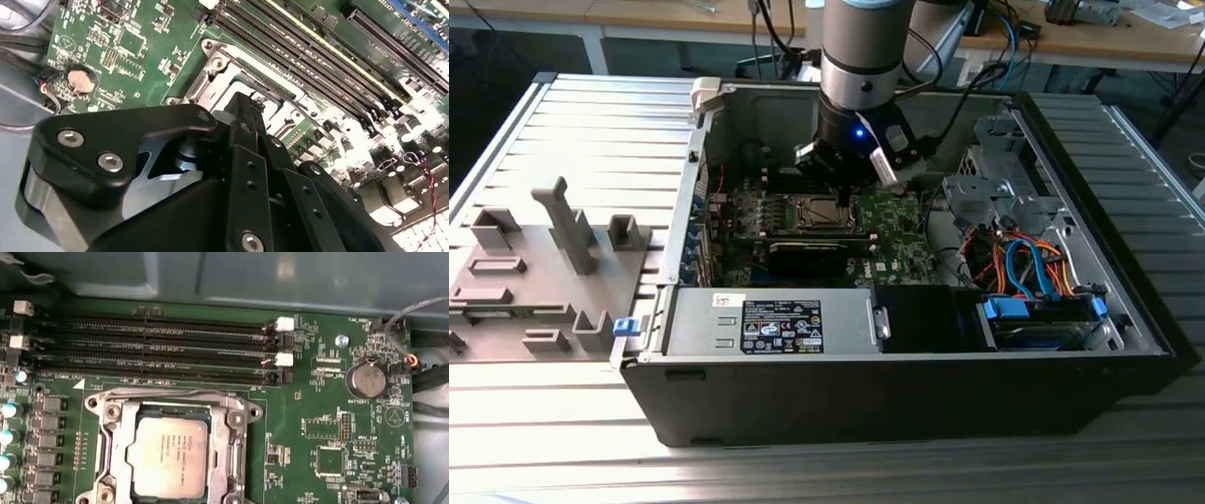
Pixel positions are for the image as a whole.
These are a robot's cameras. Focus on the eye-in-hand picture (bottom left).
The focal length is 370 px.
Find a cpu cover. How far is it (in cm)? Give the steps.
Position in the image: (231, 455)
Edge pixels: (97, 453), (245, 458)
Size in pixels = √((245 - 97)² + (458 - 453)²) = 148 px
Real size ≈ 8.3 cm
Distance from the camera = focal length × real size / size in pixels = 370 × 8.3 / 148 = 20.8 cm
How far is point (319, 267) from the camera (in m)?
0.171
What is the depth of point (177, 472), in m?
0.202
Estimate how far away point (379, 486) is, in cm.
21.3
